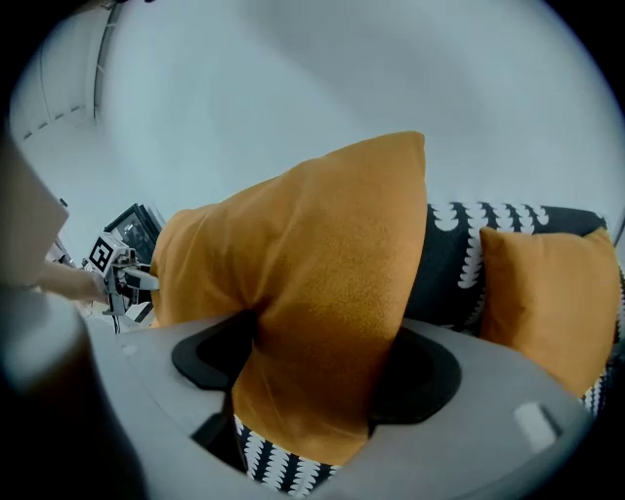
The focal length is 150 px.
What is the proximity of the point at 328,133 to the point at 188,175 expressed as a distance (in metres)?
0.565

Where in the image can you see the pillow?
[332,273]

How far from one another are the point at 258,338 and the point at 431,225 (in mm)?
304

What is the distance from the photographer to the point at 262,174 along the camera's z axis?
35.2cm

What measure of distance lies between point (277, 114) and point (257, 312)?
36.5 cm

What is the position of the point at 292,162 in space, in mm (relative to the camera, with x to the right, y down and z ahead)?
(-47, -193, 308)

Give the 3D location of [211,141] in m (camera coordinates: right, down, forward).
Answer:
(-0.303, -0.317, 0.332)

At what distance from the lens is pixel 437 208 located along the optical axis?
0.232 meters

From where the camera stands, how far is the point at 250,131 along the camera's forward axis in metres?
0.287

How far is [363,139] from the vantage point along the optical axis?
0.231 metres

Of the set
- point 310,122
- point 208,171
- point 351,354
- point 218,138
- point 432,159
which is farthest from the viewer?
point 208,171

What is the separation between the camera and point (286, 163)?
1.031ft

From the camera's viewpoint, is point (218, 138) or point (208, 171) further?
point (208, 171)

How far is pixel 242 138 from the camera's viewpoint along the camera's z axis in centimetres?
30.4

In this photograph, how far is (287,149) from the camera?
0.293 m

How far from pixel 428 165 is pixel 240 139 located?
43.0cm

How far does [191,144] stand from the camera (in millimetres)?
356
